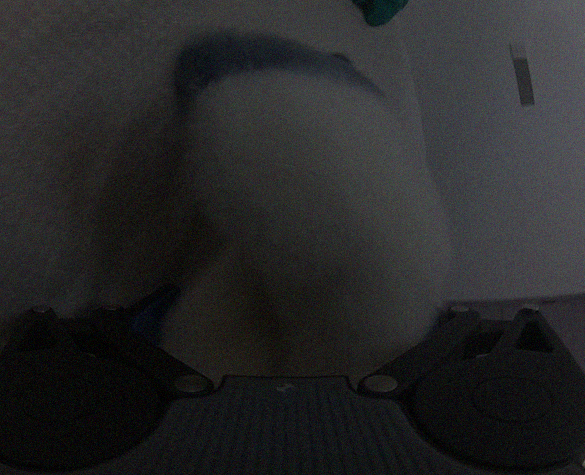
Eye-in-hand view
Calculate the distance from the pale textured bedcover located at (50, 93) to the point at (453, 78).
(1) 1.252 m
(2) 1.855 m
(2) 1.855 m
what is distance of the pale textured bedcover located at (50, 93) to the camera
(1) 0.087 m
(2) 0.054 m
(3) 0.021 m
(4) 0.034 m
(1) 0.087 m
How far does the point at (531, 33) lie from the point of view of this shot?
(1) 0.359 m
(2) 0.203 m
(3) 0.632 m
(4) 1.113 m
(4) 1.113 m
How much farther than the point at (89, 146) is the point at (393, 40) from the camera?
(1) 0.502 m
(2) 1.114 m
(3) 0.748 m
(1) 0.502 m
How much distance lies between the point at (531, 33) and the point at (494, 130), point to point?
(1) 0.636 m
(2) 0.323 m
(1) 0.636 m
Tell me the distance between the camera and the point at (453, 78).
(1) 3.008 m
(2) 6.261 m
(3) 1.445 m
(3) 1.445 m
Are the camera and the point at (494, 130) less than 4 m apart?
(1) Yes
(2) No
(1) Yes
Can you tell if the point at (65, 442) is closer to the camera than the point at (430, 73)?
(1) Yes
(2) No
(1) Yes
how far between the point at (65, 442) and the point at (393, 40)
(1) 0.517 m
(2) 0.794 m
(2) 0.794 m
